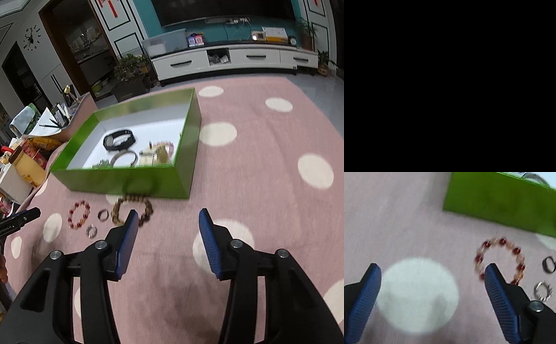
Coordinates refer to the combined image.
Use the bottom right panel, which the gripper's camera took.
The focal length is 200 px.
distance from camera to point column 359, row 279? 6.6in
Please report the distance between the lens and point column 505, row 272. 8.0in
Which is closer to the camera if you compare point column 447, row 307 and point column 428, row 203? point column 447, row 307
